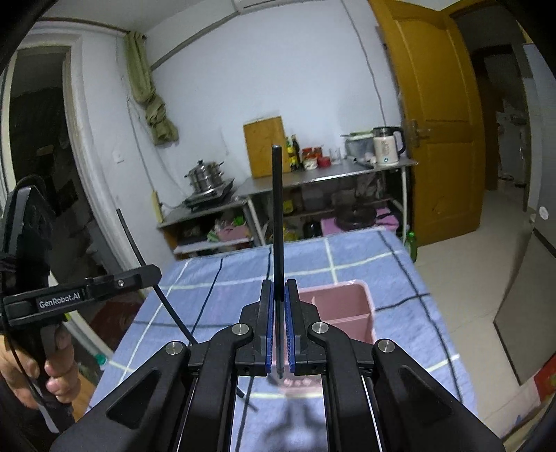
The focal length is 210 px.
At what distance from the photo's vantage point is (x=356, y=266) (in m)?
0.491

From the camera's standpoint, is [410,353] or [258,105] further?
[258,105]

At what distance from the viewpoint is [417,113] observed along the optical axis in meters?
0.996

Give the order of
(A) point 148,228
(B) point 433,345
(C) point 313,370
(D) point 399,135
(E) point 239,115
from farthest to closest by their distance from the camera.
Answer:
(E) point 239,115 > (A) point 148,228 > (D) point 399,135 > (B) point 433,345 > (C) point 313,370

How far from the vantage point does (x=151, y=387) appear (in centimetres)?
4.9

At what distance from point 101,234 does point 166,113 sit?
3.962 ft

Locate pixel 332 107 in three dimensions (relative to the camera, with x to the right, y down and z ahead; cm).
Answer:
(42.0, -95.0, 137.0)

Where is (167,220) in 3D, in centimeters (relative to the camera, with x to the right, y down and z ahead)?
(-79.4, -9.5, 141.9)

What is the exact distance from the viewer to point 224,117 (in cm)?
147.9

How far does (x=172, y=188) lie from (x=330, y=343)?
1.851 meters

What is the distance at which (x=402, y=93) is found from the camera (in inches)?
38.13

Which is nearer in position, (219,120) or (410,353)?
(410,353)

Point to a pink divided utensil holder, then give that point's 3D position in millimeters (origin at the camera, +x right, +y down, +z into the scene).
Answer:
[369, 313], at (114, 97, 231)

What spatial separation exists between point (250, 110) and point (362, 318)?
1.631 meters

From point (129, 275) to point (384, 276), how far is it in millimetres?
462

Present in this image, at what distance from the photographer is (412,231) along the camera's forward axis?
1390mm

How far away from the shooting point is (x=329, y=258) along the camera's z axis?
55.0cm

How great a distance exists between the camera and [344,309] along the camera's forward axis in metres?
0.284

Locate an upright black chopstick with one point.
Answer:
[277,209]
